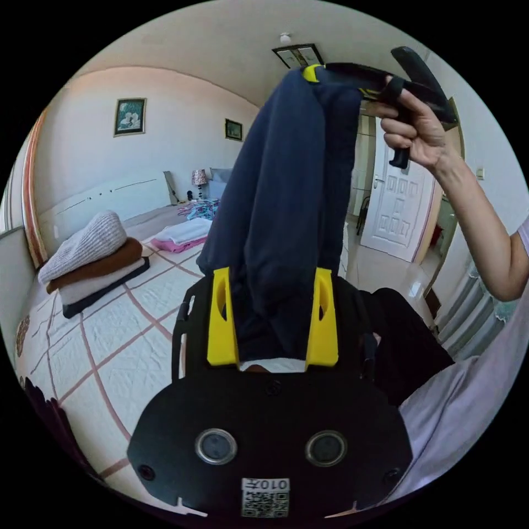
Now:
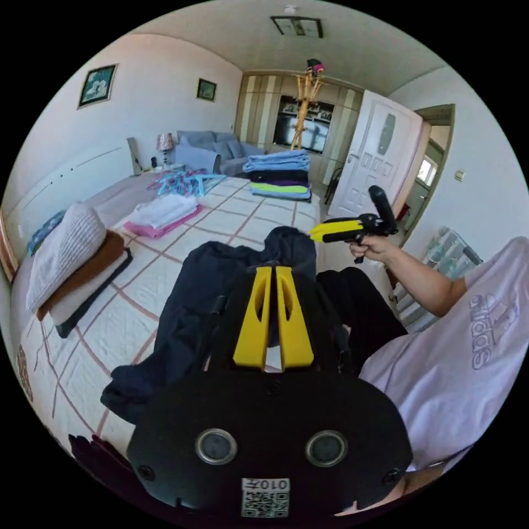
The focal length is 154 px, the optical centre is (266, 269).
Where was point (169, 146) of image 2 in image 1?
[203, 181]
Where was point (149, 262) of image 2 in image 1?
[163, 271]
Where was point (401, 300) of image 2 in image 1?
[444, 328]
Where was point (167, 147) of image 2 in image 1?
[201, 183]
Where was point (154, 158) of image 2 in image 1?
[189, 192]
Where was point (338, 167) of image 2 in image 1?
[366, 196]
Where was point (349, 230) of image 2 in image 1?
moved
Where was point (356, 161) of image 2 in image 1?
[382, 186]
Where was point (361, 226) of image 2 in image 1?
moved
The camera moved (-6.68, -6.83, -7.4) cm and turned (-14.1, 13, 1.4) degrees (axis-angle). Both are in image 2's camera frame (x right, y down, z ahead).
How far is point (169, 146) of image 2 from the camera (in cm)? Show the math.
In image 1: (203, 181)
Lens distortion: too large to triangulate
Depth ≈ 168.2 cm
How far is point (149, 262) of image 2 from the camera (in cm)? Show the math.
In image 1: (163, 271)
Lens distortion: too large to triangulate
Depth ≈ 47.1 cm
